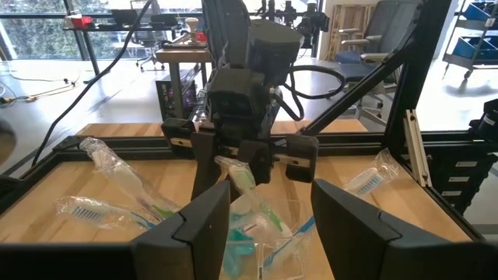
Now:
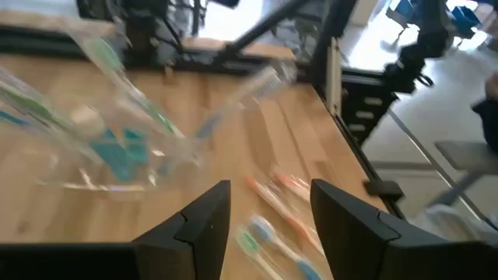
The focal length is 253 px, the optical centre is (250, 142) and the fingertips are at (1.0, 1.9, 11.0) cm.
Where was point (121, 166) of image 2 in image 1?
[232, 262]
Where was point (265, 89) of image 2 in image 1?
[368, 187]
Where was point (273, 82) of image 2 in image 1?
[376, 180]
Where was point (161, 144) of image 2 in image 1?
[269, 240]
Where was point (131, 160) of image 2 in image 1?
[238, 255]
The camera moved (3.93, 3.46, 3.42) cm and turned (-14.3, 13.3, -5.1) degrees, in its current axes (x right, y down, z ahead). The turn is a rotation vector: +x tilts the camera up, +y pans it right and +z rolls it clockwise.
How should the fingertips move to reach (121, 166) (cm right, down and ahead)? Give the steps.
In image 1: (232, 262)
Lens distortion: small
With the camera's turn undone = (232, 262) rotated by (14.3, -13.3, 5.1) degrees = (167, 191)
Disparity in x = 167 - 121 = 46 px
Pixels from centre = 167 - 250 = -83 px
Depth = (focal length · move right - pixels from centre · move ahead) / disparity = (253 · 3.93 - (-83) · 3.42) / 46 = (994.29 - (-283.86)) / 46 = 1278.15 / 46 = 27.8 cm
Right of the camera = (x - centre x) · depth / focal length = (121 - 250) · 27.8 / 253 = -14.2 cm
Down from the camera = (y - centre y) · depth / focal length = (166 - 142) · 27.8 / 253 = 2.6 cm
Offset = (right, down, depth) - fingertips = (-14.2, 2.6, 27.8) - (1.0, 1.9, 11.0) = (-15.2, 0.7, 16.8) cm
Between the fingers? no
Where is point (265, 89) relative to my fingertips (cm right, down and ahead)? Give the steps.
In image 1: (368, 187)
Lens distortion: small
With the camera's turn undone = (368, 187) rotated by (14.3, -13.3, 5.1) degrees = (300, 129)
Disparity in y = 129 - 89 = 40 px
Pixels from centre = 129 - 142 = -13 px
Depth = (focal length · move down - pixels from centre · move ahead) / disparity = (253 · 3.46 - (-13) · 3.42) / 40 = (875.38 - (-44.46)) / 40 = 919.84 / 40 = 23.0 cm
Right of the camera = (x - centre x) · depth / focal length = (265 - 250) · 23.0 / 253 = 1.4 cm
Down from the camera = (y - centre y) · depth / focal length = (89 - 142) · 23.0 / 253 = -4.8 cm
Offset = (right, down, depth) - fingertips = (1.4, -4.8, 23.0) - (1.0, 1.9, 11.0) = (0.4, -6.7, 12.0) cm
Between the fingers? no
